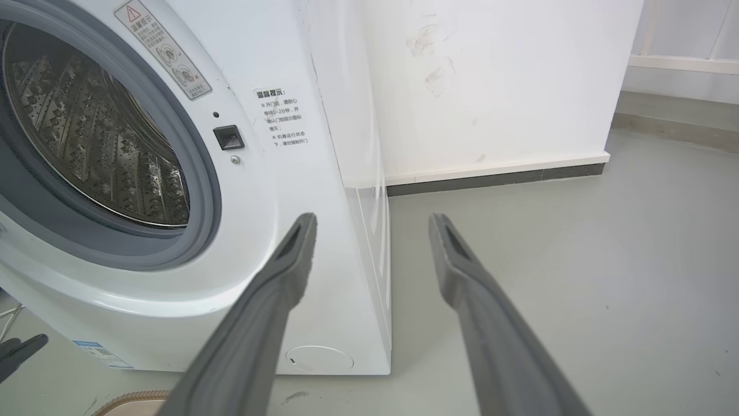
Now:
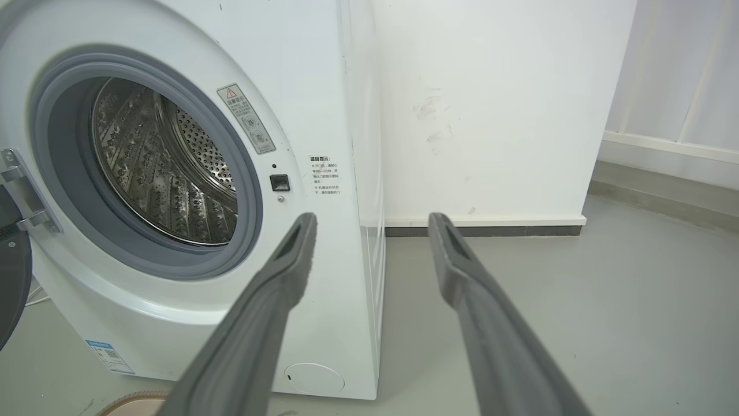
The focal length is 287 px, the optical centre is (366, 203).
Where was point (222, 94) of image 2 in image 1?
[122, 16]
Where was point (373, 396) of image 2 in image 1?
[386, 371]
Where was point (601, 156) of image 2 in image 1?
[624, 86]
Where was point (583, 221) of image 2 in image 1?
[606, 157]
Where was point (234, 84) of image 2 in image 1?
[134, 0]
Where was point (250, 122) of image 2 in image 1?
[169, 54]
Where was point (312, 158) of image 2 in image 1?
[259, 94]
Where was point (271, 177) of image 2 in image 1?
[216, 130]
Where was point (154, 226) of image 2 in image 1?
[116, 211]
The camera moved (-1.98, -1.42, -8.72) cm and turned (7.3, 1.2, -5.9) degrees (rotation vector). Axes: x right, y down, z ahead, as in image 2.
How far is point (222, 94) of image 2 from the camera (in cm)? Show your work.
Same point in image 1: (122, 16)
Lens distortion: too large to triangulate
Depth by eye ≈ 31.3 cm
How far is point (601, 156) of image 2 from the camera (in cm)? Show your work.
Same point in image 1: (624, 86)
Lens distortion: too large to triangulate
Depth by eye ≈ 126.9 cm
